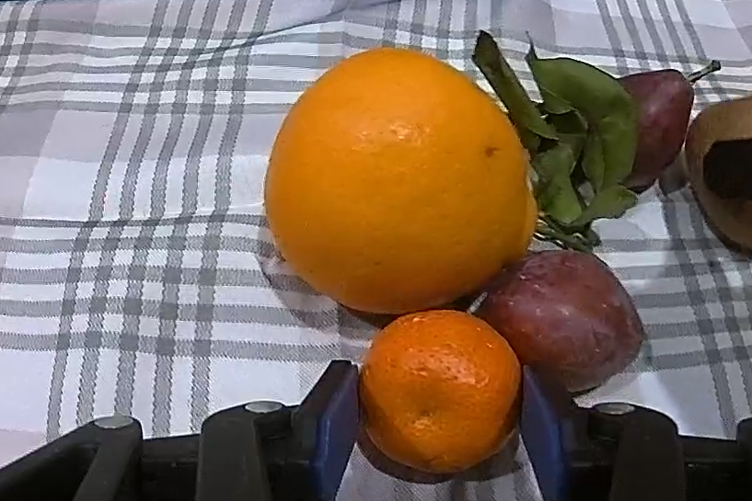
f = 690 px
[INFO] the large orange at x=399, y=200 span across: 65 mm
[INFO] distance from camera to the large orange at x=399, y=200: 155 mm
